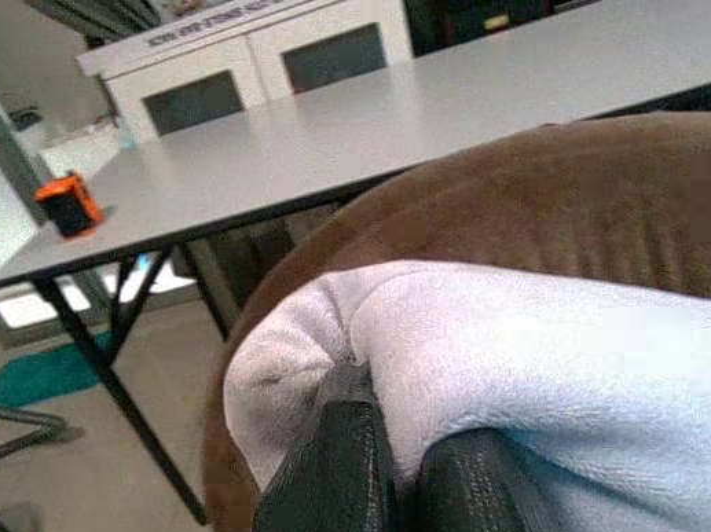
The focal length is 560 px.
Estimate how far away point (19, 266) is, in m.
0.860
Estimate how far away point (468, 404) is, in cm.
6.9
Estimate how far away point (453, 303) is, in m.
0.089
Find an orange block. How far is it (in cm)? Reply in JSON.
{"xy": [69, 205], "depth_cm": 86.5}
